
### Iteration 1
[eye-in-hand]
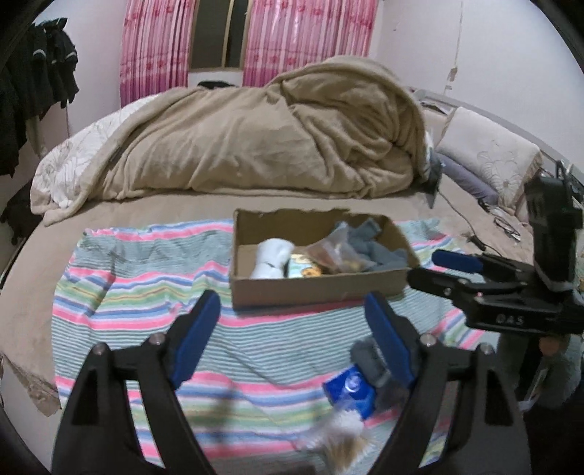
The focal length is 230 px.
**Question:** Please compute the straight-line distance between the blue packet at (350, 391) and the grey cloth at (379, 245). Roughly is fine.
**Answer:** 207 mm


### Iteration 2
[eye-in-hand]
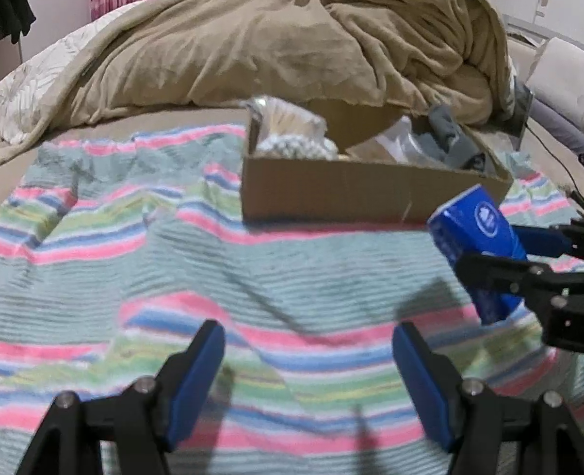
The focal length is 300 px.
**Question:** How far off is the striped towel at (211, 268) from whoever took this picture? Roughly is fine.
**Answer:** 199 mm

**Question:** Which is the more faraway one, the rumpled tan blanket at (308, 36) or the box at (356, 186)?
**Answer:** the rumpled tan blanket

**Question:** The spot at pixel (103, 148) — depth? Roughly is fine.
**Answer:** 305 mm

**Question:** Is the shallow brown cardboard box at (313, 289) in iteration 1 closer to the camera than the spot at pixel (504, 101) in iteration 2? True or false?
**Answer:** true

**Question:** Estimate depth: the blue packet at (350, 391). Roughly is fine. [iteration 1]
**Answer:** 205 mm

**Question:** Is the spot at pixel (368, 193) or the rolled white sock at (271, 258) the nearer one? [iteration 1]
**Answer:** the rolled white sock at (271, 258)

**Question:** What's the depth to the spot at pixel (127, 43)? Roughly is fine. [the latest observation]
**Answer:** 426 mm

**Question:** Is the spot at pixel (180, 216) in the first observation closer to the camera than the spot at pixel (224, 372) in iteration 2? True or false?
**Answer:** false

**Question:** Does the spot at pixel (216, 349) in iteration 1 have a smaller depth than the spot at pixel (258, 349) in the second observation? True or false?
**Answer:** false

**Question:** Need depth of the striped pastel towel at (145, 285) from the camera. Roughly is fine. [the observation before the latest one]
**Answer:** 264 mm

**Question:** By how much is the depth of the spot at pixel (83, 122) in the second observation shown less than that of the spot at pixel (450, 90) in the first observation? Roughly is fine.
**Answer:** 831 mm

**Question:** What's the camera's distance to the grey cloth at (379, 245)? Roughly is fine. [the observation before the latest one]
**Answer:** 314 mm

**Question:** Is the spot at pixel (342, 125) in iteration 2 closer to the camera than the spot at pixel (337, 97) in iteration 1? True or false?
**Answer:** true

